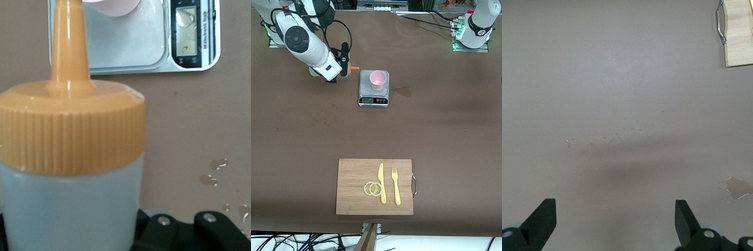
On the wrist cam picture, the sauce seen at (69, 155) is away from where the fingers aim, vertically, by 4.9 cm up.
